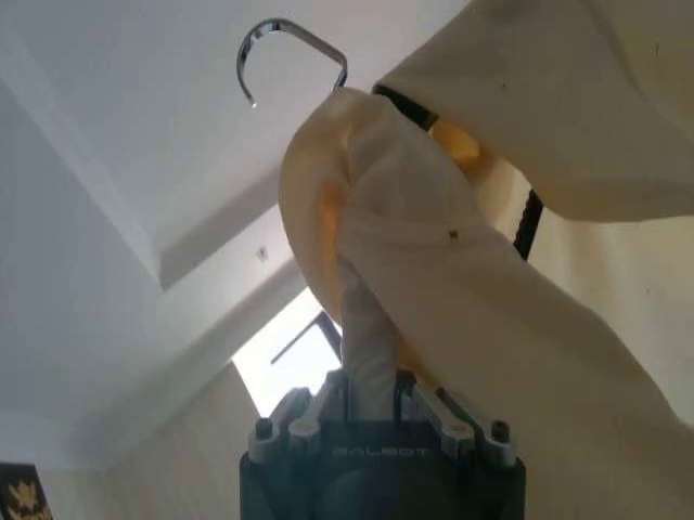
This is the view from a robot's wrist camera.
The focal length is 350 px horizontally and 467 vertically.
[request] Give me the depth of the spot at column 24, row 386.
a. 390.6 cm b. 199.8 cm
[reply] b. 199.8 cm
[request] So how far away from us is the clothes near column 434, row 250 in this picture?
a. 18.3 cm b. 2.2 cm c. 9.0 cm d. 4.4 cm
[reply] a. 18.3 cm
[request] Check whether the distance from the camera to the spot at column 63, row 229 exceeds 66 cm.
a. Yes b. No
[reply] a. Yes
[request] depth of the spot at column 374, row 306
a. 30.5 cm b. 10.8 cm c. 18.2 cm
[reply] c. 18.2 cm
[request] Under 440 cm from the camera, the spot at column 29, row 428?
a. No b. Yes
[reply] b. Yes
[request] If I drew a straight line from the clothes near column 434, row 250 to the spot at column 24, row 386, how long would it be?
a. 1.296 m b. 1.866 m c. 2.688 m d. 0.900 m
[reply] c. 2.688 m
